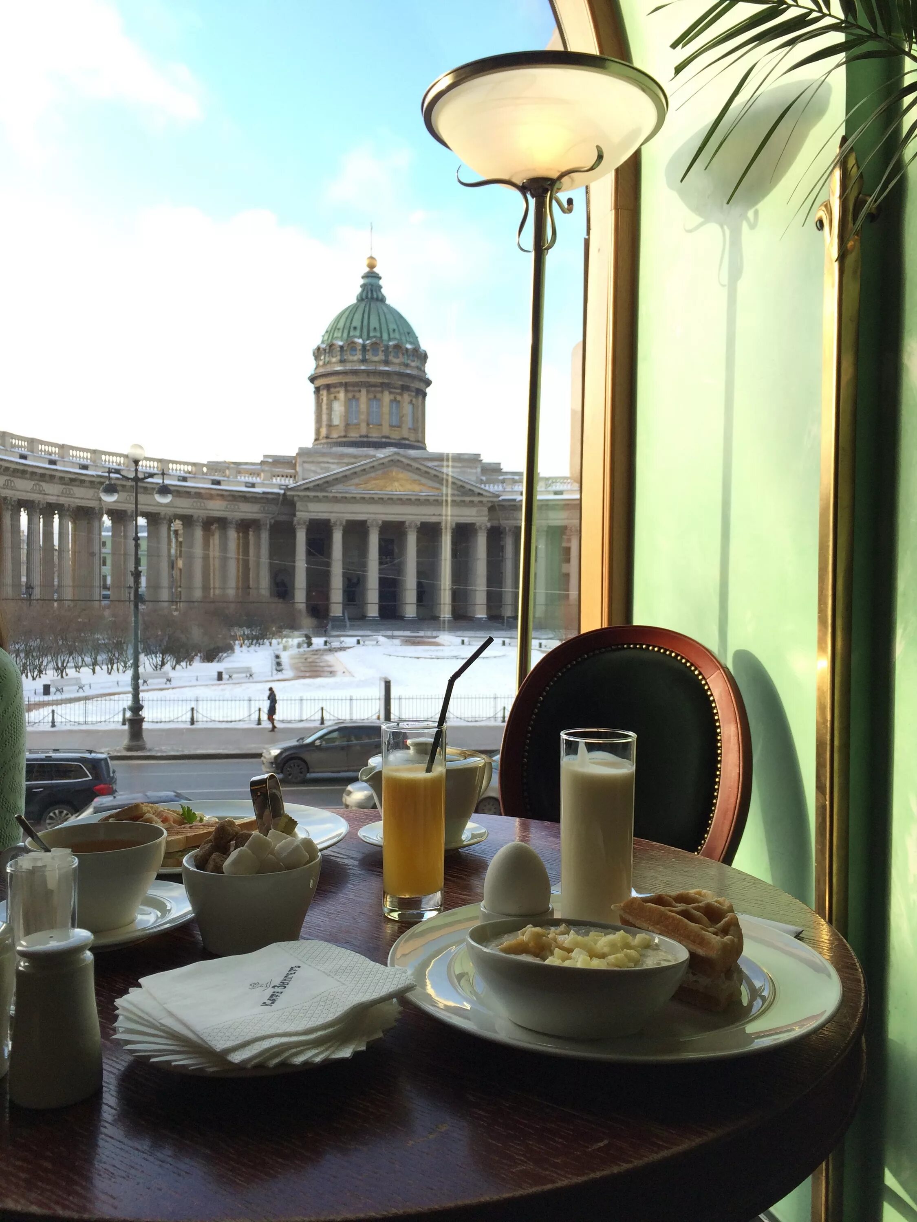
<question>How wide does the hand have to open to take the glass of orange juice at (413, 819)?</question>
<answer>47 millimeters</answer>
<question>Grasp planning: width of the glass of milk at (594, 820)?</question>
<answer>56 millimeters</answer>
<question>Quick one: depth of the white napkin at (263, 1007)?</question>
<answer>777 millimeters</answer>
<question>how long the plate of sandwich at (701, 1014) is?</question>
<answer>290 millimeters</answer>
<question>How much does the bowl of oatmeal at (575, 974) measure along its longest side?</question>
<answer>124 millimeters</answer>
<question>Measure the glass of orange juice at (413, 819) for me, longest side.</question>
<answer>159 millimeters</answer>
